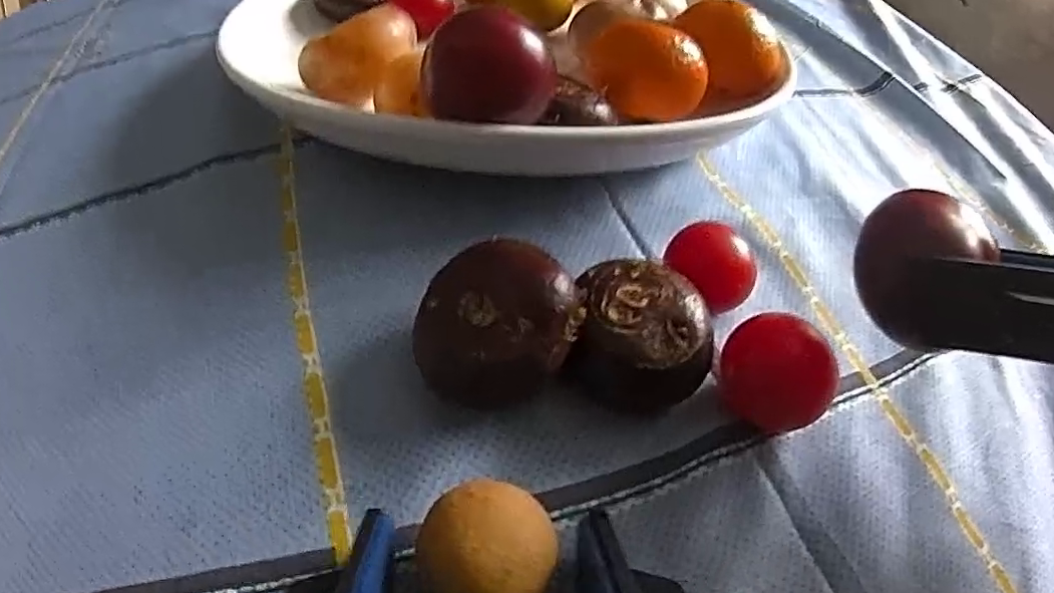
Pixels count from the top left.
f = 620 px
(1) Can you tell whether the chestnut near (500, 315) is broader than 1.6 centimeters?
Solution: yes
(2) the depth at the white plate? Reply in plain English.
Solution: Roughly 24.3 centimeters from the viewpoint.
